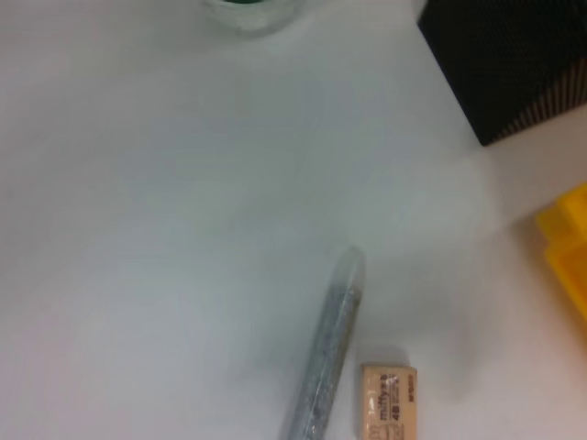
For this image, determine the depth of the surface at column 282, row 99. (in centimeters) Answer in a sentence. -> The surface at column 282, row 99 lies at roughly 26.2 centimeters from the camera.
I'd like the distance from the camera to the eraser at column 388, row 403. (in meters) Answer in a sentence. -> Relative to the camera, the eraser at column 388, row 403 sits at a depth of 0.224 meters.
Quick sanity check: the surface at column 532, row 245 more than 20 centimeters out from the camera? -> yes
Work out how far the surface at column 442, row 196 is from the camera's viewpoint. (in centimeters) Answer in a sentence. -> In this image, the depth of the surface at column 442, row 196 is roughly 25.4 centimeters.
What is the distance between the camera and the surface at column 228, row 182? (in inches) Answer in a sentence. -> The surface at column 228, row 182 is at a depth of 10.0 inches.
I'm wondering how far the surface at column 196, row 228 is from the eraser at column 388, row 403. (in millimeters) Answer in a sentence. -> The eraser at column 388, row 403 and the surface at column 196, row 228 are 110 millimeters apart.
